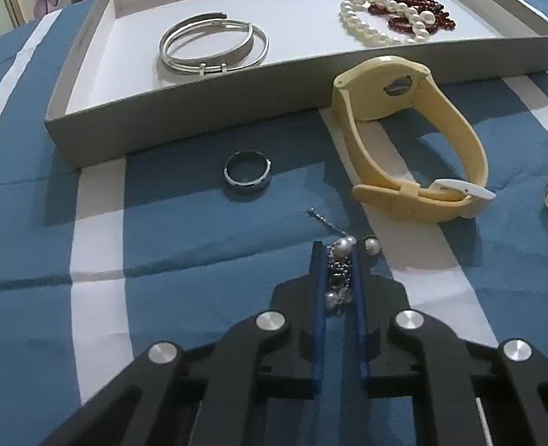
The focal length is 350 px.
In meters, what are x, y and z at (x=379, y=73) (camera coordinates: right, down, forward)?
(0.044, -0.064, 0.136)

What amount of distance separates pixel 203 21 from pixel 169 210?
0.498ft

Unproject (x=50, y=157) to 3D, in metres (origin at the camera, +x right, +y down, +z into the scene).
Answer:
(-0.135, -0.031, 0.175)

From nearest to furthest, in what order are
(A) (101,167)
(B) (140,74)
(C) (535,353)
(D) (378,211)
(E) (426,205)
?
(C) (535,353)
(E) (426,205)
(D) (378,211)
(A) (101,167)
(B) (140,74)

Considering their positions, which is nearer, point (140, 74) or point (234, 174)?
point (234, 174)

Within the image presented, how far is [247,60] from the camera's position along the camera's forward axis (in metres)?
0.201

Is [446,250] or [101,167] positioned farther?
[101,167]

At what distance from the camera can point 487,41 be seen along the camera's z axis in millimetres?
149

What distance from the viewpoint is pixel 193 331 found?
123mm

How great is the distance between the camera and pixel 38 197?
0.161m

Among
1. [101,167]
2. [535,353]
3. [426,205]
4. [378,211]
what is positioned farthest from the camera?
[101,167]

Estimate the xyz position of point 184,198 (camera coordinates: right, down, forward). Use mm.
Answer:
(-40, -10, 153)

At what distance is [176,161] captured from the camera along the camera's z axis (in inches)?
6.46

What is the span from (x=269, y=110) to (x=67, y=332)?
0.458 feet

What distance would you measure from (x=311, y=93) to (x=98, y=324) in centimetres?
14.3

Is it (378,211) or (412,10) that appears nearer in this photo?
(378,211)

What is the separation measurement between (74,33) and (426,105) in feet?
1.031

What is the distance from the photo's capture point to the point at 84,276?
0.448 ft

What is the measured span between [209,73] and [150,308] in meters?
0.136

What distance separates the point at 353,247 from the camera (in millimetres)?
122

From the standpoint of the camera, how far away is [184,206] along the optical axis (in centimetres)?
15.1

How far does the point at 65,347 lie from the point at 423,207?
0.156 metres

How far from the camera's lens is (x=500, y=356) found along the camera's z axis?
0.060 m
